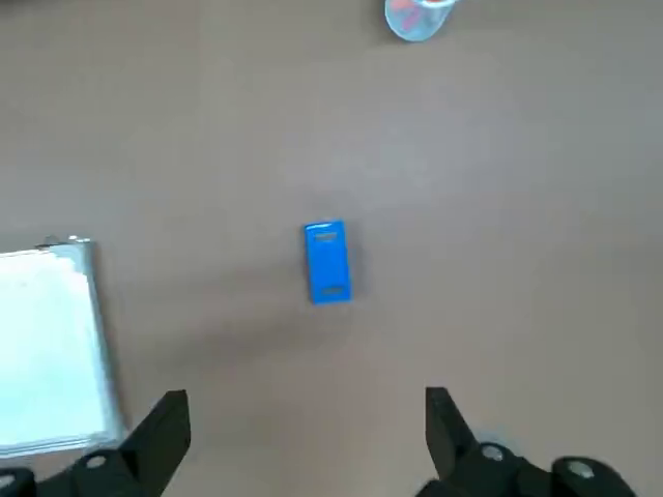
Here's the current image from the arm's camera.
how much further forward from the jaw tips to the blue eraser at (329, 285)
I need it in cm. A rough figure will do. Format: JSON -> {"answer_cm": 38}
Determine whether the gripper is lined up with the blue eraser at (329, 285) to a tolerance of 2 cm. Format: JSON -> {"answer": false}
